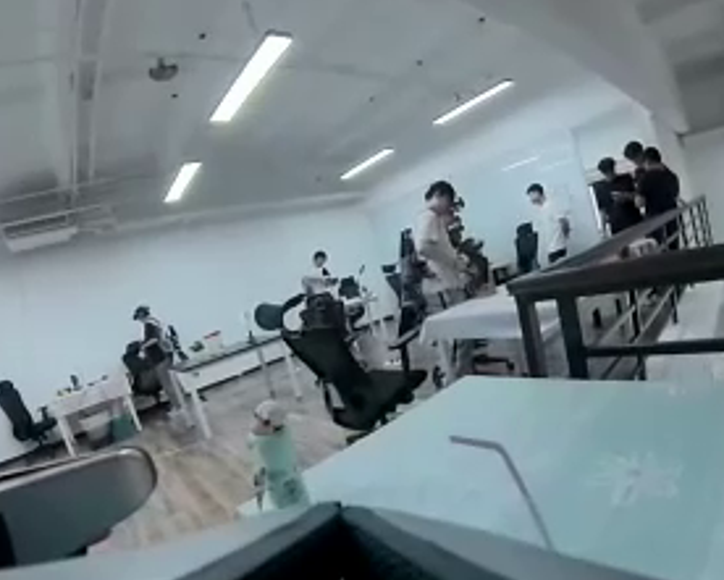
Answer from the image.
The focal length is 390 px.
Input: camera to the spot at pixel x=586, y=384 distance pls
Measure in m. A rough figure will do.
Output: 0.88m
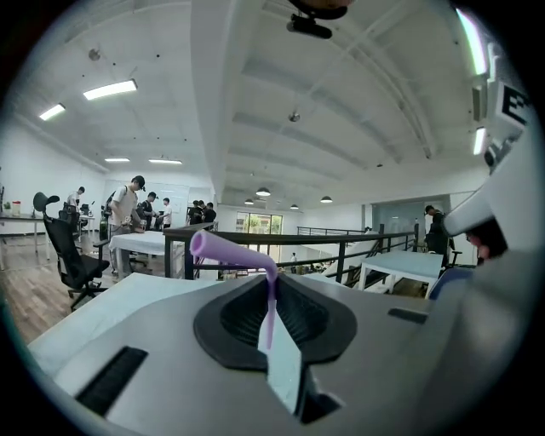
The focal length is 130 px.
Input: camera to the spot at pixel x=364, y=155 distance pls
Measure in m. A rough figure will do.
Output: 3.76m
